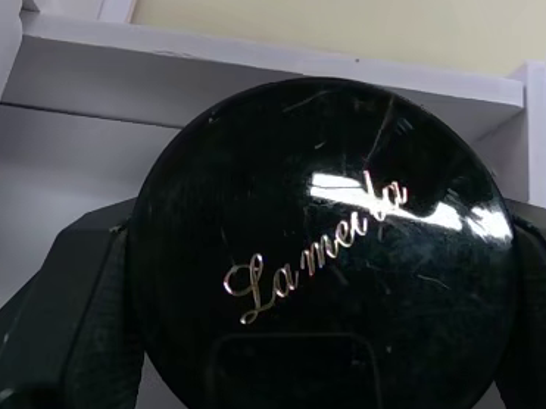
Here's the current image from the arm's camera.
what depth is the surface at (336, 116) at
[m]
0.078 m

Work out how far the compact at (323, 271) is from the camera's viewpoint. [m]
0.073 m

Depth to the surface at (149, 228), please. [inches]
2.9 in

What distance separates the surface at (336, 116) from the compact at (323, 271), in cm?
2.1 cm

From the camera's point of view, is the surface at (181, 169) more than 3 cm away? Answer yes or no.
Yes

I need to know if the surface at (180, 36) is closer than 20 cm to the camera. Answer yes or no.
Yes

